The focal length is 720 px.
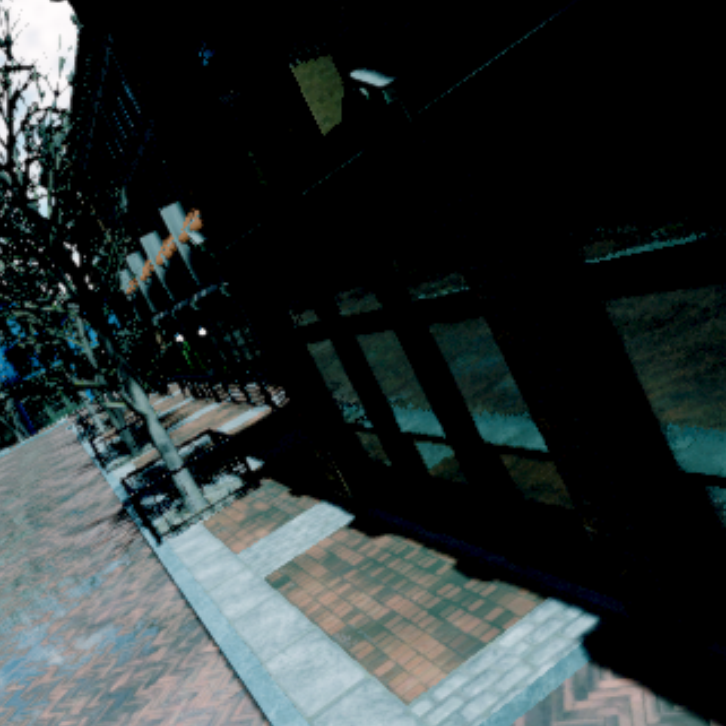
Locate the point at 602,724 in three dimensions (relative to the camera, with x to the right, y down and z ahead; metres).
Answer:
(1.49, 2.33, 5.07)

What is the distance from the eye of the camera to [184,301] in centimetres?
3054

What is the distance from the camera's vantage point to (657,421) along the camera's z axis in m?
4.66

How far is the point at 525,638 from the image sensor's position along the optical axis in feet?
19.5

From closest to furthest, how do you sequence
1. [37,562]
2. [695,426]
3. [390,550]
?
[695,426] < [390,550] < [37,562]

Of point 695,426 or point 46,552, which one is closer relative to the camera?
point 695,426

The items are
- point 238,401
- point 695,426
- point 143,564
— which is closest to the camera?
point 695,426

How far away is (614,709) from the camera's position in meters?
5.16

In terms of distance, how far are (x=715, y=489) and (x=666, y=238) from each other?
5.43ft

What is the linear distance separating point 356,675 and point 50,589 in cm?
905

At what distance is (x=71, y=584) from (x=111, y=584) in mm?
1542

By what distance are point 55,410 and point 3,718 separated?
158 ft

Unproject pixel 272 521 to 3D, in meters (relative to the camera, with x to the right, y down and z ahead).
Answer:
(-1.44, 2.41, 11.02)

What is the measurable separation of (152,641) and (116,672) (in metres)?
0.58

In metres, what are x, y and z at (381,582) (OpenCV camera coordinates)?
(0.13, 2.30, 7.82)

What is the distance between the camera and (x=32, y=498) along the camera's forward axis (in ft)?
79.6

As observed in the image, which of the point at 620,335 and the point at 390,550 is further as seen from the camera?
the point at 390,550

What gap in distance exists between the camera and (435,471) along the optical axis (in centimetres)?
785

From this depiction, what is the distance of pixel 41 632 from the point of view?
11.2 meters

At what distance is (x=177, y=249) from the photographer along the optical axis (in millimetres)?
24058

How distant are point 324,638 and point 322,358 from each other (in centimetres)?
317

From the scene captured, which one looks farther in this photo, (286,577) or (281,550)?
(281,550)

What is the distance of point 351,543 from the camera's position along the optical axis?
29.6 feet
